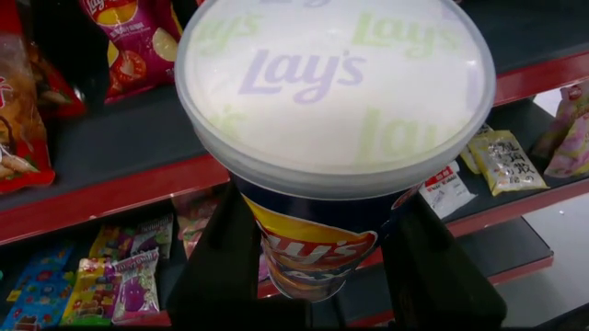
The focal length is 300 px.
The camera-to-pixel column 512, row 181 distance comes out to 734 mm.
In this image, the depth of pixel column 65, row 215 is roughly 360 mm.
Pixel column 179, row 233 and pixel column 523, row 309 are 1163 mm apart.
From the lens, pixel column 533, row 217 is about 1217 mm away.
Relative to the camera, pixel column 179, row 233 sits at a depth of 766 mm.
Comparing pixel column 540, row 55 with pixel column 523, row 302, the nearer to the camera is pixel column 540, row 55.
